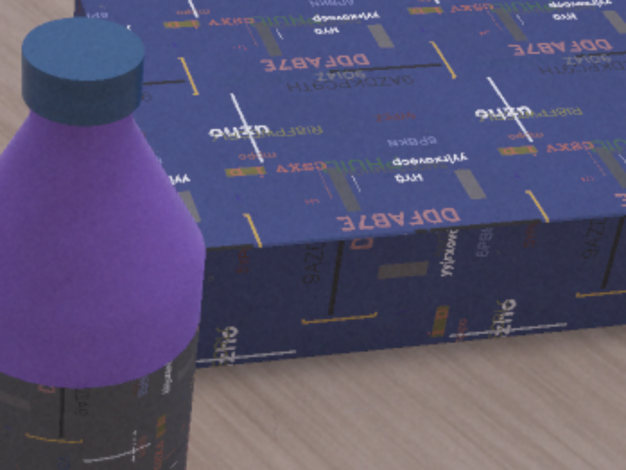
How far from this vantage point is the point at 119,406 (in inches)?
17.31

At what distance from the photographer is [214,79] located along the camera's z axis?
0.679 metres

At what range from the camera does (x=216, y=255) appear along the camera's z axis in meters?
0.592

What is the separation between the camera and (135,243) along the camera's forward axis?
1.386ft

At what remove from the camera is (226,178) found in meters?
0.625

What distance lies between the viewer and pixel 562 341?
2.165 ft

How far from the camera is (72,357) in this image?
16.74 inches
